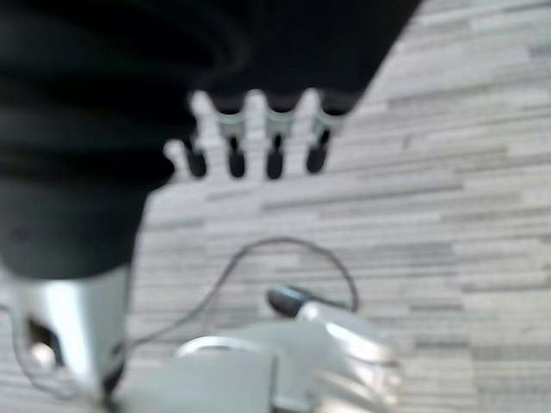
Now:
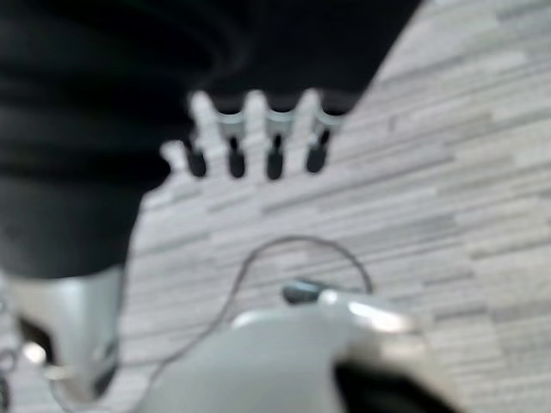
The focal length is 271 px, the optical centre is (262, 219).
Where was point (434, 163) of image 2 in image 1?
[442, 188]
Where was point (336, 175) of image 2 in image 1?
[342, 184]
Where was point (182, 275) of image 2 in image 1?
[169, 259]
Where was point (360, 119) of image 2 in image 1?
[375, 131]
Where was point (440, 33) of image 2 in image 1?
[470, 58]
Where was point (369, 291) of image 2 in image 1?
[355, 306]
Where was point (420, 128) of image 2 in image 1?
[434, 151]
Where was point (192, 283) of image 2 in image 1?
[178, 268]
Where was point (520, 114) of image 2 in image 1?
[536, 154]
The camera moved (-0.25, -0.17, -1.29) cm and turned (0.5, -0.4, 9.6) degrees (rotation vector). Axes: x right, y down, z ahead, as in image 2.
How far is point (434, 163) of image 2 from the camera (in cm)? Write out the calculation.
In image 1: (442, 188)
Lens distortion: small
With the camera's turn undone = (442, 188) rotated by (-0.5, 0.4, -9.6) degrees = (437, 160)
Disparity in x = 437 − 434 = 3 px, too small to triangulate
Depth ≈ 58.3 cm
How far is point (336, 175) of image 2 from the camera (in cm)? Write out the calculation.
In image 1: (342, 184)
Lens distortion: small
With the camera's turn undone = (342, 184) rotated by (-0.5, 0.4, -9.6) degrees = (337, 173)
Disparity in y = 173 − 175 = -2 px, too small to triangulate
Depth ≈ 64.8 cm
